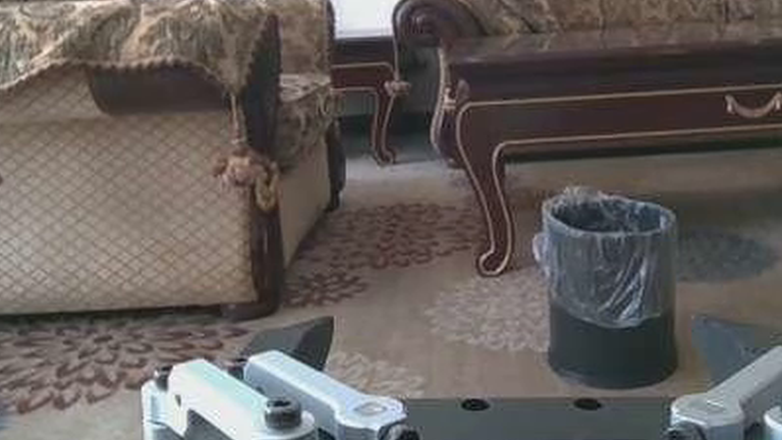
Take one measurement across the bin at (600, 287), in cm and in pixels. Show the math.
Physical span ≈ 20.5 cm
Opposite edges: (547, 287), (674, 287)
Apparent span = 674 - 547 = 127 px
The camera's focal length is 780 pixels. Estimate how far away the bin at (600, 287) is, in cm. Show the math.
Depth = focal length · physical span / apparent span = 780 · 20.5 / 127 = 125.9 cm
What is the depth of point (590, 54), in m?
1.666
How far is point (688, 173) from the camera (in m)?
2.594
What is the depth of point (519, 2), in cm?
291.8
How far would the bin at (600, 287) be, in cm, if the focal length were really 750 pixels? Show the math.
Depth = focal length · physical span / apparent span = 750 · 20.5 / 127 = 121.1 cm
